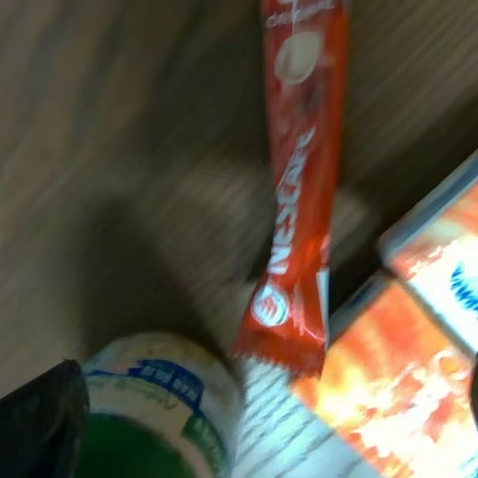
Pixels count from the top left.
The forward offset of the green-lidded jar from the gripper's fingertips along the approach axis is 1.8 centimetres.
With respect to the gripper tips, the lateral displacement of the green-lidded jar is 2.9 centimetres to the left.
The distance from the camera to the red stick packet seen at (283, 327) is 13.5 centimetres.
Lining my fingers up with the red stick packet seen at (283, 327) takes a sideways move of 0.4 centimetres to the right.
